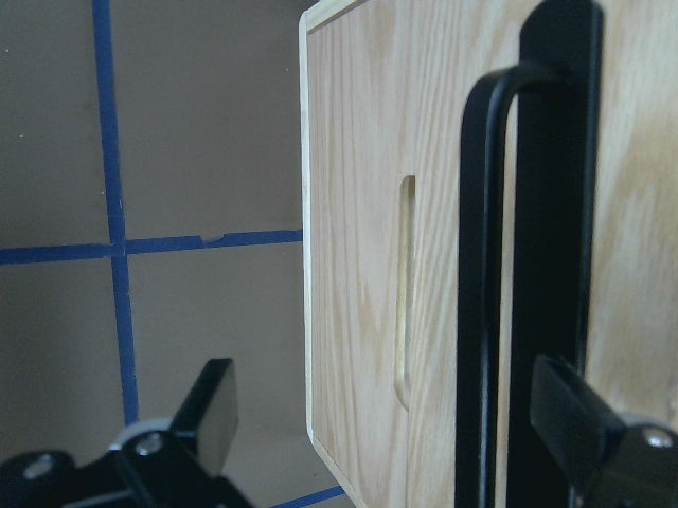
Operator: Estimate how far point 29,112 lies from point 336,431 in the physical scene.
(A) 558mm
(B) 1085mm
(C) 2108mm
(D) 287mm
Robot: (D) 287mm
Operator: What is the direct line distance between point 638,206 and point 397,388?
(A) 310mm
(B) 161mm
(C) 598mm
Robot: (B) 161mm
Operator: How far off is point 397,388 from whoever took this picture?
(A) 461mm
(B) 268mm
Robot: (B) 268mm
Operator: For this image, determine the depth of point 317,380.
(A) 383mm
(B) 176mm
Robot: (A) 383mm
